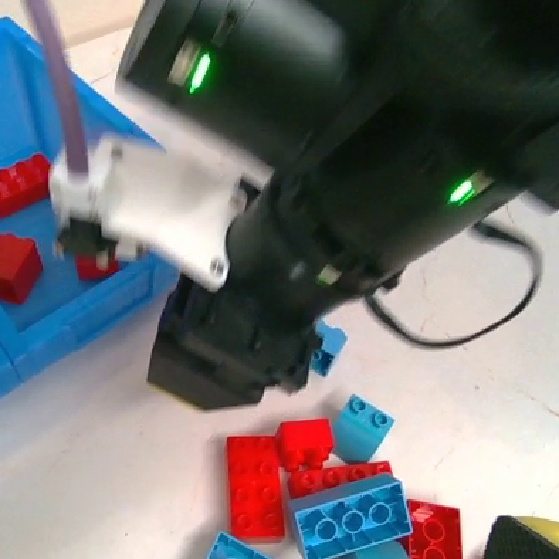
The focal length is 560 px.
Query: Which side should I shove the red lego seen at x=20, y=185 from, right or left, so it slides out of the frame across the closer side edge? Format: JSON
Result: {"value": "right"}
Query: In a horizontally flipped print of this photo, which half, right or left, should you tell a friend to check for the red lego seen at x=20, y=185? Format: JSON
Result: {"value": "right"}
